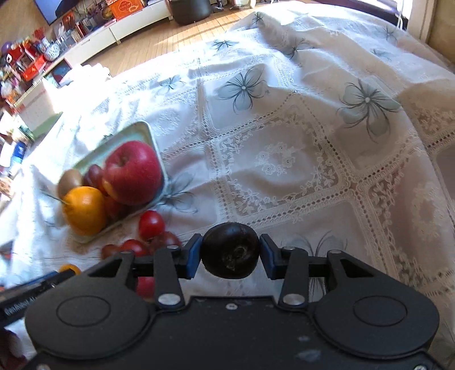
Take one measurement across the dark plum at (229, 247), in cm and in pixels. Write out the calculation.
Real span ~ 3.6 cm
Opposite edges: (228, 279), (231, 222)
Apparent span = sqrt((231 - 228)**2 + (279 - 222)**2) = 57 px
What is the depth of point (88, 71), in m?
0.848
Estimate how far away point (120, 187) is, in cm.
20.7
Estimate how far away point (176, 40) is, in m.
1.455
